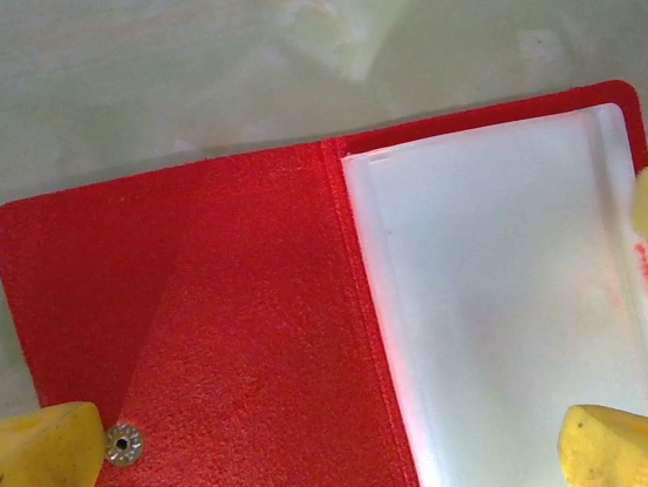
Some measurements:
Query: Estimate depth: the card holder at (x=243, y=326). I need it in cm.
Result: 10.3 centimetres.
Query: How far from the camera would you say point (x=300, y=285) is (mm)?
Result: 106 millimetres.
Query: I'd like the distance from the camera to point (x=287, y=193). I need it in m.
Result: 0.107 metres.
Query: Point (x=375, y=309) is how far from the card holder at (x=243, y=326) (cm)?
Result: 3.1 centimetres.
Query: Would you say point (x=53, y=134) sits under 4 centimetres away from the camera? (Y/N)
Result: N.
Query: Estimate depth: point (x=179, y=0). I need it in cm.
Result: 10.8 centimetres.
